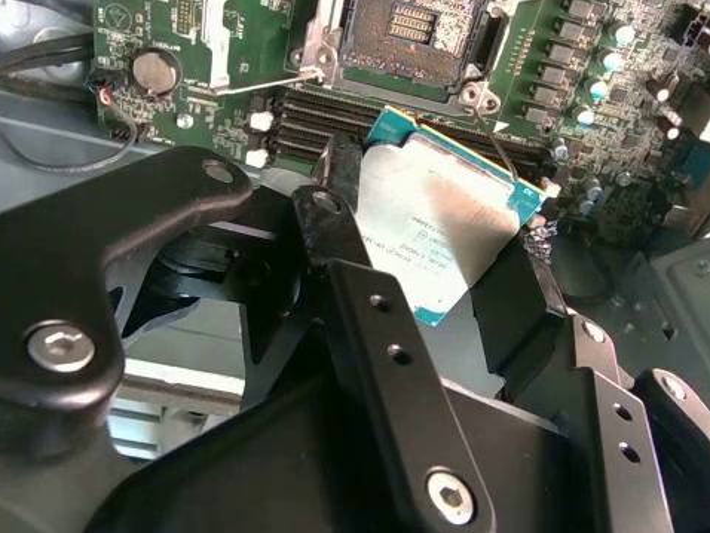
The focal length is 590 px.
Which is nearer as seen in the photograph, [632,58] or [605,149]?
[632,58]

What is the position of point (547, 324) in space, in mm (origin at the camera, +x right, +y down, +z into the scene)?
(41, 12, 122)

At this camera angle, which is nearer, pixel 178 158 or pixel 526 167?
pixel 178 158

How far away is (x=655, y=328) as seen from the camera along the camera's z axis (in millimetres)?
257

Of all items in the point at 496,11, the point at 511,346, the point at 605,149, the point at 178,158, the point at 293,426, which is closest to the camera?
the point at 293,426

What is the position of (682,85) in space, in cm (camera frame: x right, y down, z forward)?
(15.6, -8.6, 26.7)

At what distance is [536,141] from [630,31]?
2.59 inches

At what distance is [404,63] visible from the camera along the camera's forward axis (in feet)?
0.888

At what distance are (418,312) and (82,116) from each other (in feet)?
0.781

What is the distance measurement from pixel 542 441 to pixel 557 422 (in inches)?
0.42

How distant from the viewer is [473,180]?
13.5cm

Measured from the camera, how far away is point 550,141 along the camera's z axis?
0.955 feet

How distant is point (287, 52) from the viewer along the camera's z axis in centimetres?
27.5

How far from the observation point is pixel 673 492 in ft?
0.315

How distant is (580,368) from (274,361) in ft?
0.176

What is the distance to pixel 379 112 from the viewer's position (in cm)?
28.8

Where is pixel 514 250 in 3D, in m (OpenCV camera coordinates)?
(0.039, -0.004, 0.140)

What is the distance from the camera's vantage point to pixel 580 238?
324 mm

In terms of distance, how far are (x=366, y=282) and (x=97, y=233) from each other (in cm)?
3.9

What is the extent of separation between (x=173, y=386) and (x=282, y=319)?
22.1cm

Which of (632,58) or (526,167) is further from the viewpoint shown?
(526,167)

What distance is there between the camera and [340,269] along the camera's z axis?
0.093 meters

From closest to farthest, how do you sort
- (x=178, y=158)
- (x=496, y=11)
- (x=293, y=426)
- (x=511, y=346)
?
(x=293, y=426) < (x=178, y=158) < (x=511, y=346) < (x=496, y=11)
